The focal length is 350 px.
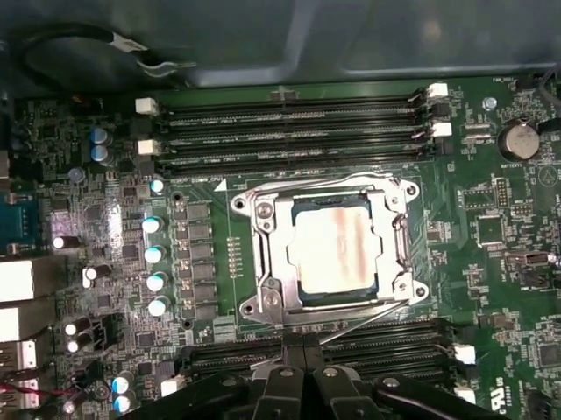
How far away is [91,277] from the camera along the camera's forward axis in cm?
16.5

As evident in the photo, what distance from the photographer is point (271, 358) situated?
0.18 meters

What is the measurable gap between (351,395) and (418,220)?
0.12 m

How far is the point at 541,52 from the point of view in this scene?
18.0 cm

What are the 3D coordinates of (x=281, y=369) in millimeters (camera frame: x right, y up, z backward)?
(1, -51, -114)

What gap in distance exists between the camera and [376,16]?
0.14 m

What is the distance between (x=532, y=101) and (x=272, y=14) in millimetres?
167

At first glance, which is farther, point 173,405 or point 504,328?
point 504,328

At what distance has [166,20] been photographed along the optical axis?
5.14 inches

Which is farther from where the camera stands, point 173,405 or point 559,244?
point 559,244

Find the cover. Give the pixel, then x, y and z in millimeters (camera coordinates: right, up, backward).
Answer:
(389,254), at (58, -21, -183)

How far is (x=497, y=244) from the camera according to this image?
0.642ft

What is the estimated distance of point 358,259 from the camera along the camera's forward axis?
0.18 metres

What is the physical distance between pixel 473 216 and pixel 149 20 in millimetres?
187

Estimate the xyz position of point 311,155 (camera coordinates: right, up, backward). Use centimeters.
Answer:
(1.8, 3.1, -18.7)

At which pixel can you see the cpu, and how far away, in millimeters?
(336,247), 179 millimeters

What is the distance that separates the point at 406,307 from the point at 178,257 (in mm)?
125

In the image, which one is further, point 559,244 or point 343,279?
point 559,244

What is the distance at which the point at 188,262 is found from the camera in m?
0.18
